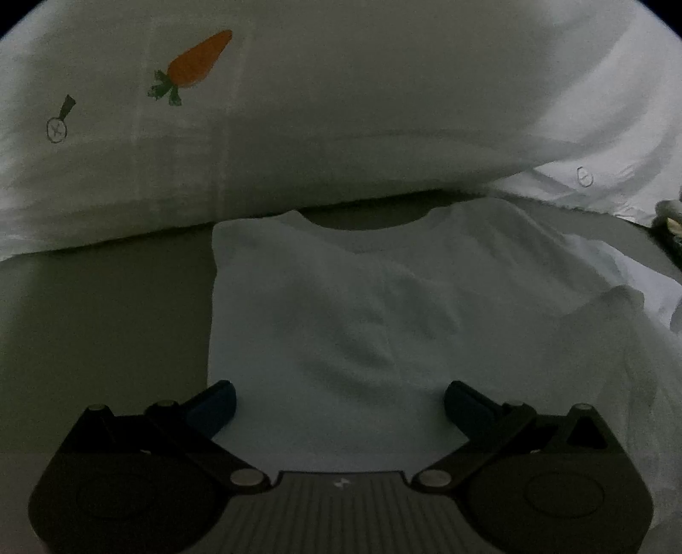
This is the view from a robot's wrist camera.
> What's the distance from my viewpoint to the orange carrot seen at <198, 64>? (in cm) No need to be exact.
16 centimeters
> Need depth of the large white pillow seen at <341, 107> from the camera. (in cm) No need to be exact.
21 centimeters
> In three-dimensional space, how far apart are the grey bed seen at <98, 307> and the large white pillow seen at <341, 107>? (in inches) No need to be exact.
10 inches
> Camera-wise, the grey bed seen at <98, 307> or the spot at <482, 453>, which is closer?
the spot at <482, 453>
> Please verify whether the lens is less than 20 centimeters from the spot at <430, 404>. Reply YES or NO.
YES
